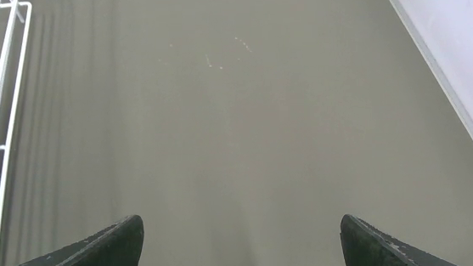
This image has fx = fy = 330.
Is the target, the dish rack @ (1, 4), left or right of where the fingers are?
Left

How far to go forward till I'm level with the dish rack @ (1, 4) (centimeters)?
32.7 centimeters

